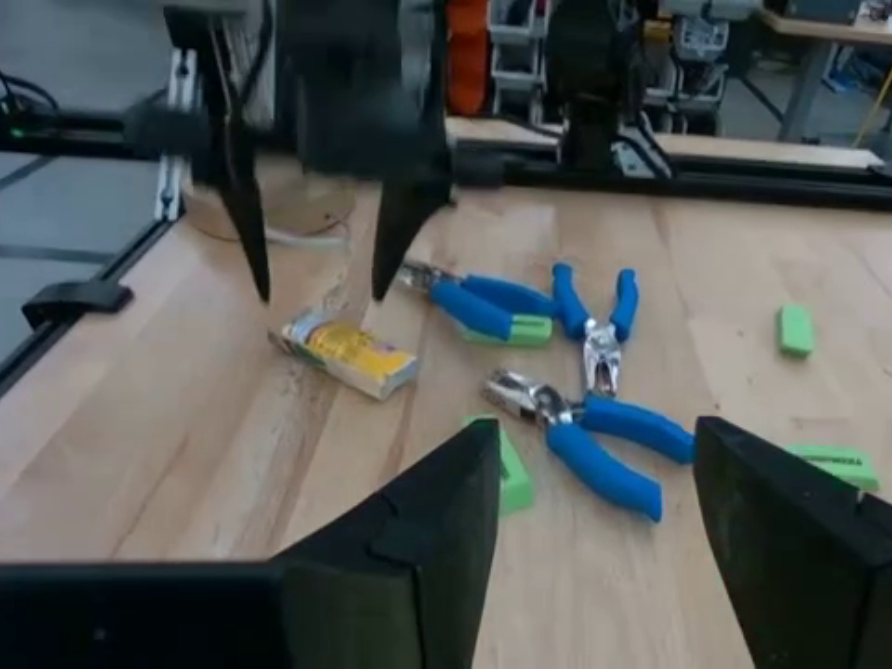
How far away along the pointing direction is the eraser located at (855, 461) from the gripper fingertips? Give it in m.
Around 0.195 meters to go.

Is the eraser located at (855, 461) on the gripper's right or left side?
Right for the eraser located at (855, 461).

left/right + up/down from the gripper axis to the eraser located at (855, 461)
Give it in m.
Move 0.167 meters to the right and 0.126 meters down.

